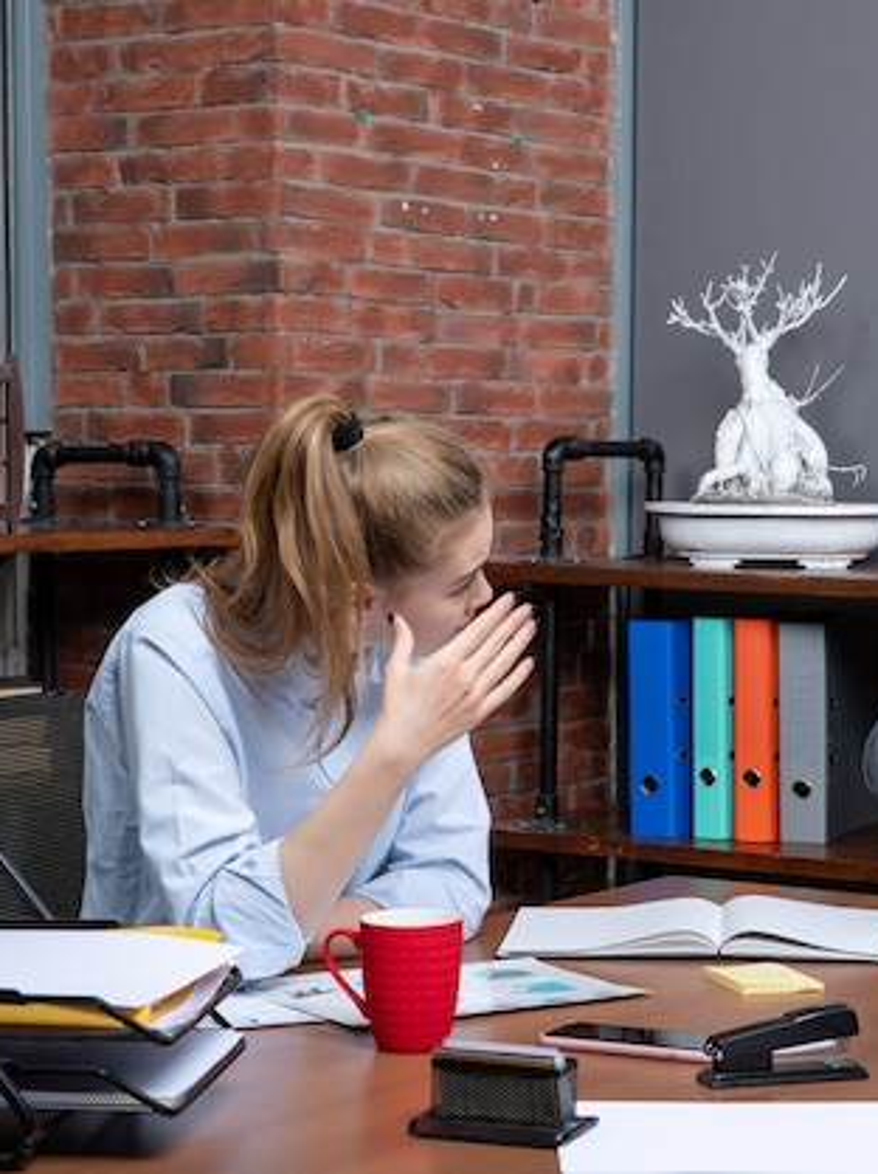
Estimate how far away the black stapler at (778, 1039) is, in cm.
173.2
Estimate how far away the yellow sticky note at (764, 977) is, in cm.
203.3
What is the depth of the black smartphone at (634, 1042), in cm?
180.4
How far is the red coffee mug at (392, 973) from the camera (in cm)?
176.5
